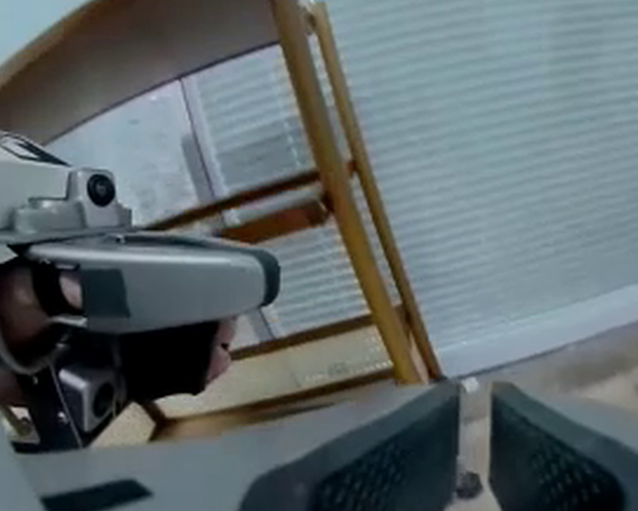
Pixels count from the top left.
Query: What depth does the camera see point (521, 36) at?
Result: Approx. 45.8 centimetres.
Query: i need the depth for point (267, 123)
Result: Approx. 64.3 centimetres.
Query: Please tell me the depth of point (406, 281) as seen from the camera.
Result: Approx. 61.8 centimetres.
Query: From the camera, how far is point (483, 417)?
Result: Approx. 56.7 centimetres.
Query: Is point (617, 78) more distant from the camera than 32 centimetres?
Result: Yep.
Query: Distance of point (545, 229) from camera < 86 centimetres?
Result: Yep.
